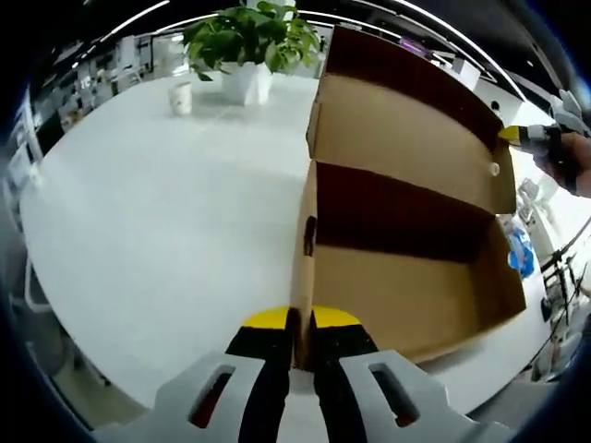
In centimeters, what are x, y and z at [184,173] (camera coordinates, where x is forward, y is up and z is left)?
(25.5, 7.3, 18.2)

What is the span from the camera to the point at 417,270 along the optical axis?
20.1 centimetres

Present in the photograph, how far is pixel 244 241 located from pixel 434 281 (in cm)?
23.8

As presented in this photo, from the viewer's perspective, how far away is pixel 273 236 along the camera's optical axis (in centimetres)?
21.6

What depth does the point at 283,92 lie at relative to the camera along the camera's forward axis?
561 millimetres

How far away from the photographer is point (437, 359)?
140 millimetres

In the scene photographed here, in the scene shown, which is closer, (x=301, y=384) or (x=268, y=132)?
(x=301, y=384)

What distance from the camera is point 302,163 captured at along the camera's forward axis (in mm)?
307

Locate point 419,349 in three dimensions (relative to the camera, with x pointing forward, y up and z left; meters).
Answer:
(0.146, -0.137, -0.125)

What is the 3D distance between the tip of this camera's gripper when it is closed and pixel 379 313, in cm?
9.7

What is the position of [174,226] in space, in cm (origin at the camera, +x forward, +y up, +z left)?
(19.9, -0.7, 15.3)

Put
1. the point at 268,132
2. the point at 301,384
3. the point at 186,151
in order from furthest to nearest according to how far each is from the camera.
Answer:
the point at 268,132 → the point at 186,151 → the point at 301,384

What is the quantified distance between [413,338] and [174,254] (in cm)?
26.9

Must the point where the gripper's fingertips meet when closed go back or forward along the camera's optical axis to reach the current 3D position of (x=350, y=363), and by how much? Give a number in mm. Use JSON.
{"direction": "back", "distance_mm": 69}

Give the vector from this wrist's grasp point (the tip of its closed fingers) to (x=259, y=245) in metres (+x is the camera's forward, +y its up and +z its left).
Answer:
(0.081, 0.023, 0.043)

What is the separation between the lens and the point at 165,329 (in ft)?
0.423

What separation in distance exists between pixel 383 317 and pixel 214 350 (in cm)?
16.1

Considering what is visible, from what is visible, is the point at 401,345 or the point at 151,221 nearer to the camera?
the point at 401,345

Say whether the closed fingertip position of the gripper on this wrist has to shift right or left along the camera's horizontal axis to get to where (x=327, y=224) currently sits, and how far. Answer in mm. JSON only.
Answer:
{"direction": "right", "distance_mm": 30}

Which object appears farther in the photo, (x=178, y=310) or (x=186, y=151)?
(x=186, y=151)

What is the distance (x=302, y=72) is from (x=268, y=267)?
3.110 meters

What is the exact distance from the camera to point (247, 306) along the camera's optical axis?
0.163m

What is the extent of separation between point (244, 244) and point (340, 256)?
0.103m

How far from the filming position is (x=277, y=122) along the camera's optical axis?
15.51 inches

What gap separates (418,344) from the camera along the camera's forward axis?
148mm

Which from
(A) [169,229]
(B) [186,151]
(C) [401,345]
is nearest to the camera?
(C) [401,345]

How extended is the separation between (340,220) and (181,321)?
0.193 metres
